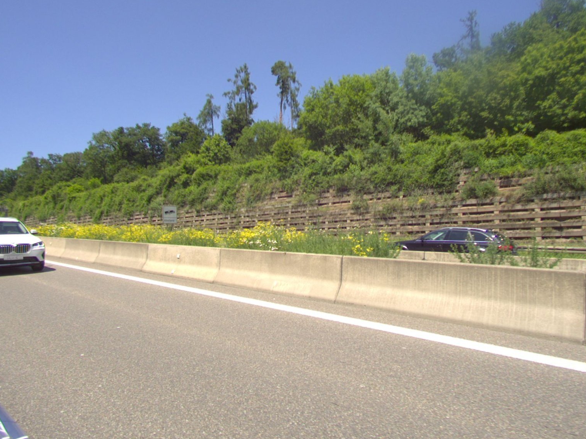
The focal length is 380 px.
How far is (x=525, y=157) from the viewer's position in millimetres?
25777

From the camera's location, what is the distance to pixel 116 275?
1076 cm

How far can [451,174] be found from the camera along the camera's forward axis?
2849cm

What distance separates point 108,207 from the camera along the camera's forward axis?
67.6 meters

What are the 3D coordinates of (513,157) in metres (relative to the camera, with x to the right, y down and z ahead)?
(15.36, -4.19, 26.73)

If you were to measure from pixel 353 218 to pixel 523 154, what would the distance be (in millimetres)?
13553

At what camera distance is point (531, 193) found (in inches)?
977

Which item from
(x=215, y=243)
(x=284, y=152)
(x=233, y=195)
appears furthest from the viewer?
(x=233, y=195)

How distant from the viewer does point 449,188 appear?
28808mm

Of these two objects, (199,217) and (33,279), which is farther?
(199,217)

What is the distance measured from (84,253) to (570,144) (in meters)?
28.1

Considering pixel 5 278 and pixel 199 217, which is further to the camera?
pixel 199 217

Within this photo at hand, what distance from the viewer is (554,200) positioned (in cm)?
2401

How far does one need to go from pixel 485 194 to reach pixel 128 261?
939 inches

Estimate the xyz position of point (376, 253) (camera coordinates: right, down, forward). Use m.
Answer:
(1.61, 0.64, 7.39)

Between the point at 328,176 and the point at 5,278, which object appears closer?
the point at 5,278

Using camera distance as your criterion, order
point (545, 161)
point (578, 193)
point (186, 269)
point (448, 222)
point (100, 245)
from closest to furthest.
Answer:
point (186, 269) < point (100, 245) < point (578, 193) < point (545, 161) < point (448, 222)

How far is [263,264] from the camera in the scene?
8075 millimetres

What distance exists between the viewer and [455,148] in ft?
97.5

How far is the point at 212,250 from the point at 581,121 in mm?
30696

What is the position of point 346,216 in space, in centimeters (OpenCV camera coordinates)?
(479, -28, 3421)

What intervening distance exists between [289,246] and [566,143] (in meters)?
24.4

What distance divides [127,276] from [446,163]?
2518 cm
